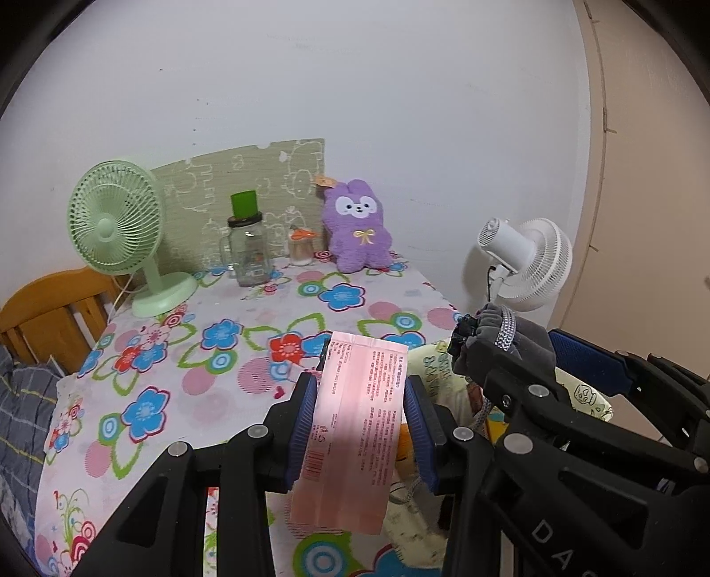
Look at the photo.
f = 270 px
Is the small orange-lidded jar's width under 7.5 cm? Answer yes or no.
Yes.
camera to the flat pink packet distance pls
Around 10.6 cm.
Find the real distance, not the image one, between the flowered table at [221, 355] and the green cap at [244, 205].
Around 27.7 cm.
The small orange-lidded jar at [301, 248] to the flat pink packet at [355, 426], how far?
Around 52.2 cm.
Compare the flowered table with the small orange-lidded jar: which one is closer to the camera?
The flowered table.
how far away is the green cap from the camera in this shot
Around 45.0 cm.
